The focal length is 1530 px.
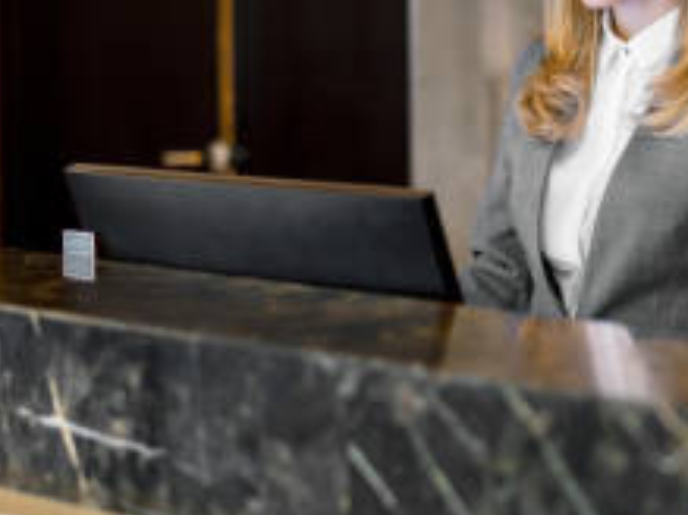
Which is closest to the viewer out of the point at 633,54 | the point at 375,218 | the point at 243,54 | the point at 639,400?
the point at 639,400

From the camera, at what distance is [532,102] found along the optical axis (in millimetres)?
2500

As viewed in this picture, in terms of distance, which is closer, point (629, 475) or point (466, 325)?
point (629, 475)

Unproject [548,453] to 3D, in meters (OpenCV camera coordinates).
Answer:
(0.15, 0.15, 1.16)

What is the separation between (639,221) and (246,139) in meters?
2.41

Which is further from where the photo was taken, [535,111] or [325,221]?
[535,111]

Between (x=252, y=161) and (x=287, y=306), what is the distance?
119 inches

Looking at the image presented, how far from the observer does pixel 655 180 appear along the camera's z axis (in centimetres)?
231

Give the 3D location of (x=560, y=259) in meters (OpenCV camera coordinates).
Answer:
(0.35, 0.00, 2.46)

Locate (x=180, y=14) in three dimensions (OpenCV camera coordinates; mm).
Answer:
(-497, -750, 4787)

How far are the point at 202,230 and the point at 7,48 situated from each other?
380cm

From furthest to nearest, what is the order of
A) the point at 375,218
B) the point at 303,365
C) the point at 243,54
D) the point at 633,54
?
the point at 243,54 → the point at 633,54 → the point at 375,218 → the point at 303,365

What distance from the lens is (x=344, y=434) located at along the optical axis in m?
1.29

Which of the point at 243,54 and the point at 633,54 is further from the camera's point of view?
the point at 243,54

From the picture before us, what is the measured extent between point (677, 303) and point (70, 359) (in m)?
1.11

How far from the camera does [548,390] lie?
1.16 meters

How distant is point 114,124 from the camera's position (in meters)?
5.05

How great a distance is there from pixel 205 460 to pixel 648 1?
131 cm

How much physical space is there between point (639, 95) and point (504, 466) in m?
1.35

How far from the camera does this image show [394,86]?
15.1ft

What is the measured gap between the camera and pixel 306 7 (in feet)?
15.0

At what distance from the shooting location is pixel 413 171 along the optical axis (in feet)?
15.3

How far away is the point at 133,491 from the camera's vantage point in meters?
1.47
